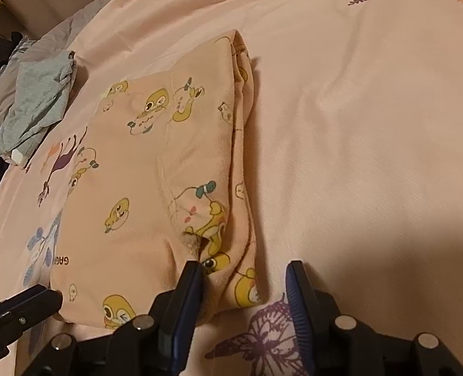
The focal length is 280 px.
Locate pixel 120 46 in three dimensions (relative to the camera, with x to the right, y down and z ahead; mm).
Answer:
(-218, -274, 468)

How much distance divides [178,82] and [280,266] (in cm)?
16.8

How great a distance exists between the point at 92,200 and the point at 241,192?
0.124 meters

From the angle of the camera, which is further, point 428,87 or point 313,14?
point 313,14

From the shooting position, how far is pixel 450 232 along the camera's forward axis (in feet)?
0.298

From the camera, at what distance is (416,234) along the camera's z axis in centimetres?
10.0

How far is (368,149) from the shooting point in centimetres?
13.3

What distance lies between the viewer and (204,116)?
0.543 ft

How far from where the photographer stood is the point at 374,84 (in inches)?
5.95

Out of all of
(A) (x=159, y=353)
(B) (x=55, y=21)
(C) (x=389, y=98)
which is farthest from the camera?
(B) (x=55, y=21)

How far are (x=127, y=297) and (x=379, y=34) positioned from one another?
0.804 feet

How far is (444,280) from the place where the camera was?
0.084 metres

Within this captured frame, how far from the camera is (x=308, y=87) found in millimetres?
178

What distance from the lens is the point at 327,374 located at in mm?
59

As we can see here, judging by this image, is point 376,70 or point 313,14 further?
point 313,14

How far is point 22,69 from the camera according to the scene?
519mm

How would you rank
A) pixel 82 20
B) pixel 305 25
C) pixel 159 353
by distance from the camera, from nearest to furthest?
pixel 159 353
pixel 305 25
pixel 82 20

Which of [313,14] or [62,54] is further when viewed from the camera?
[62,54]

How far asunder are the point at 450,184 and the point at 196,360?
0.483 feet

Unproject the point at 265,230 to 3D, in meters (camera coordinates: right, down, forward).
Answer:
(0.017, 0.021, 0.139)

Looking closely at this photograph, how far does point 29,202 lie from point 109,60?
12.53 inches

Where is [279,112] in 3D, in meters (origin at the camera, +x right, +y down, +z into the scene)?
(0.031, -0.049, 0.178)

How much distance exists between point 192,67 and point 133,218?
12.7 centimetres
